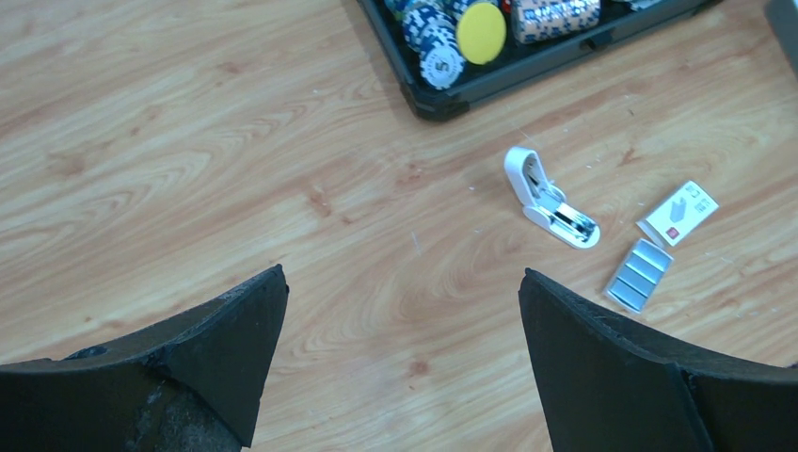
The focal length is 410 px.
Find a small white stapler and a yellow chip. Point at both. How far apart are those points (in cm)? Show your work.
Small white stapler: at (572, 226), depth ≈ 33.9 cm
Yellow chip: at (480, 25), depth ≈ 35.2 cm
Difference in the image plane ≈ 19.0 cm
Depth difference = 35.2 − 33.9 = 1.3 cm
Straight-line distance = √(difference in the image plane² + depth difference²) = √(19.0² + 1.3²) = 19.0 cm
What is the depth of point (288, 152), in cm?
38.9
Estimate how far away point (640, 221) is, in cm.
34.1
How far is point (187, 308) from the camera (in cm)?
35.7
